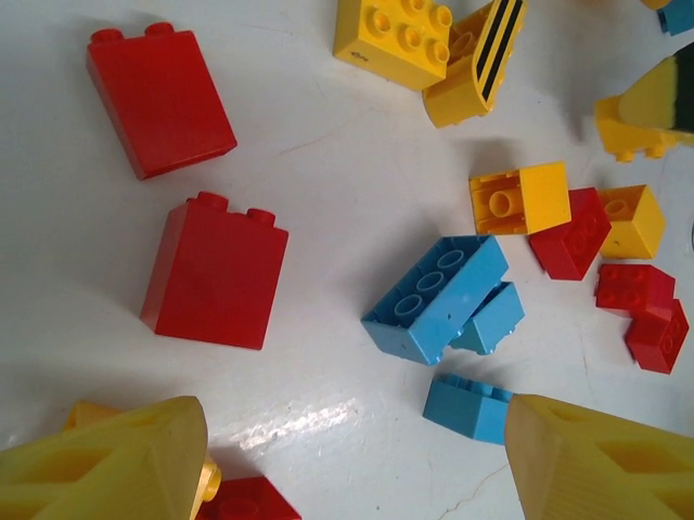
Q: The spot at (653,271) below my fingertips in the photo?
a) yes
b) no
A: b
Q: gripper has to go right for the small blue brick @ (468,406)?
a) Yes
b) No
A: a
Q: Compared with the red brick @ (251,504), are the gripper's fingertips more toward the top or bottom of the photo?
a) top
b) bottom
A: a
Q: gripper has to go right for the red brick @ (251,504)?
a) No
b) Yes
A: a
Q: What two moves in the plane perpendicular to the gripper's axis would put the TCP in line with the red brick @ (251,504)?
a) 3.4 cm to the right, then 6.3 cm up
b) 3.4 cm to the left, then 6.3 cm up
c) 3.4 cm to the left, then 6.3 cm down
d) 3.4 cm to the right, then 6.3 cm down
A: c
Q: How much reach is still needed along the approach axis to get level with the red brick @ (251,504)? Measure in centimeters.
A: 2.2 cm
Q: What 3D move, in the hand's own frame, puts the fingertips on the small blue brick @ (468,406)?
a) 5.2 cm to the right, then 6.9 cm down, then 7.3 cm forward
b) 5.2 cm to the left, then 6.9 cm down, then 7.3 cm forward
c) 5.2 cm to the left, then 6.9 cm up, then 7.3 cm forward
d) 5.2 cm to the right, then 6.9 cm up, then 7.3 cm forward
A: a
